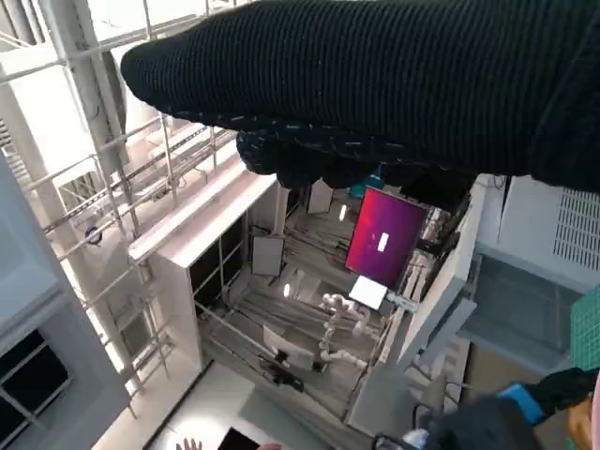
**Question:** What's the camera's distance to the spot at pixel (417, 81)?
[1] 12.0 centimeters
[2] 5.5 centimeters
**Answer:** 2

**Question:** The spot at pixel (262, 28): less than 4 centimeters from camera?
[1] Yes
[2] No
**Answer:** 2

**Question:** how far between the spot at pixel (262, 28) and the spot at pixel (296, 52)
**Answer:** 0.8 centimeters.

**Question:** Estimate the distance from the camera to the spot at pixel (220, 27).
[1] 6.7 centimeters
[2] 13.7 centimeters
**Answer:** 1

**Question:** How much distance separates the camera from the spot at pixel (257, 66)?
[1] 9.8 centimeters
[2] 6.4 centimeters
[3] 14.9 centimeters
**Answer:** 2

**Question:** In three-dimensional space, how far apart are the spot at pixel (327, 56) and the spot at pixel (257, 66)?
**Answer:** 1.3 centimeters.

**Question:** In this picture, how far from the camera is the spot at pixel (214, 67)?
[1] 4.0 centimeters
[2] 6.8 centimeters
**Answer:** 2

